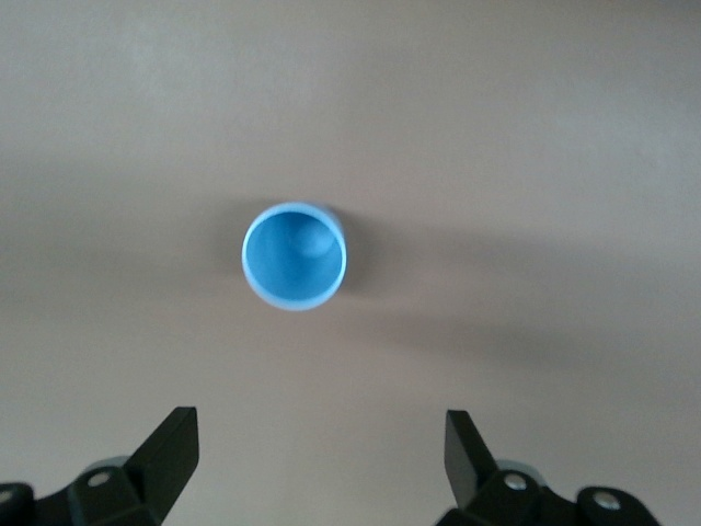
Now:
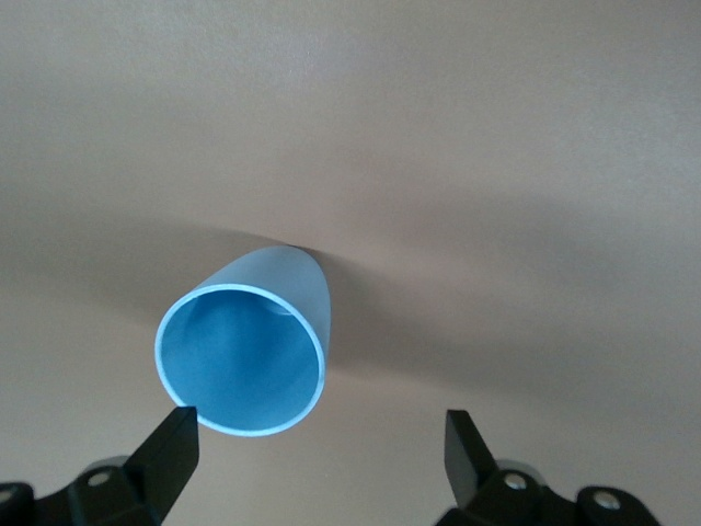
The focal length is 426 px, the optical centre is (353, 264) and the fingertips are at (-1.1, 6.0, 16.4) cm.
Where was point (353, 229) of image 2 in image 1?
[357, 188]
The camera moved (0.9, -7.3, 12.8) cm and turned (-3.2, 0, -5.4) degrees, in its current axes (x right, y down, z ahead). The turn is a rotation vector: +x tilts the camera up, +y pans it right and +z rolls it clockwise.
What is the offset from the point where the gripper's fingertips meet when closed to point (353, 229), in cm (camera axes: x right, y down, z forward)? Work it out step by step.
Same point in image 1: (357, 188)
Lens distortion: small
Corrected for the turn = (357, 188) rotated by (3.2, 0, 5.4) degrees = (365, 164)
Parallax in y = 164 - 229 = -65 px
Pixels from centre = 164 - 264 = -100 px
Depth = (focal length * move down - pixels from centre * move ahead) / parallax = (426 * (-7.3) - (-100) * 12.8) / (-65) = (-3109.8 - (-1280)) / (-65) = -1829.8 / (-65) = 28.2 cm
Right of the camera = (x - centre x) * depth / focal length = (353 - 353) * 28.2 / 426 = 0.0 cm
Down from the camera = (y - centre y) * depth / focal length = (229 - 264) * 28.2 / 426 = -2.3 cm
From the fingertips = (right, down, depth) - fingertips = (0.0, -2.3, 28.2) - (-1.1, 6.0, 16.4) = (1.1, -8.3, 11.8) cm
Would the fingertips close on that exact spot? no
